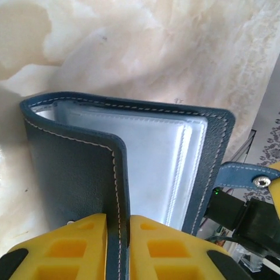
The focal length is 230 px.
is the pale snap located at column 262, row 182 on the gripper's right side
yes
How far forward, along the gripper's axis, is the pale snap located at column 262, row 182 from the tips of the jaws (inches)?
2.1
